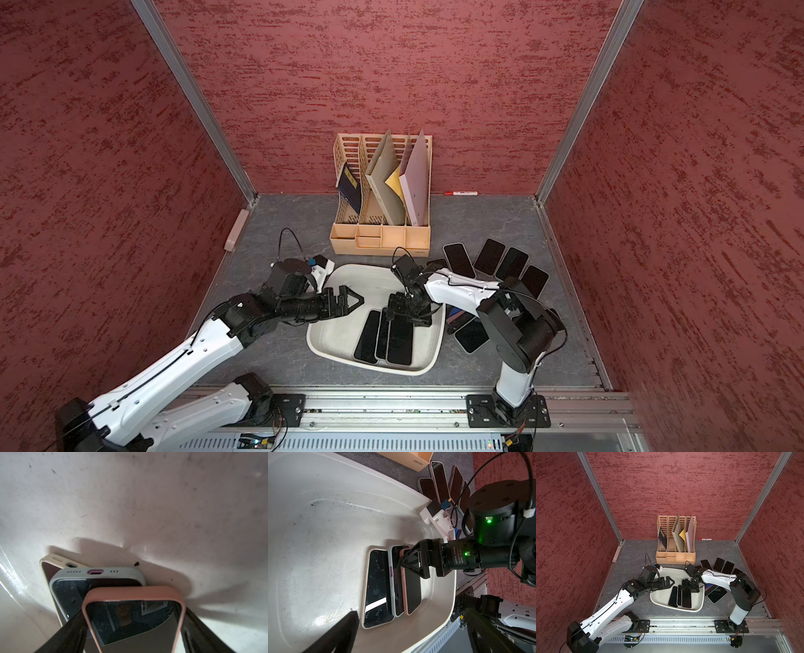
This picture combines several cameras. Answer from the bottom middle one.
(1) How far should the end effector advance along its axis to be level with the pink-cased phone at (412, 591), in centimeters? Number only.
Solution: 14.6
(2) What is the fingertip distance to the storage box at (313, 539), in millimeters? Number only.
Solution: 196
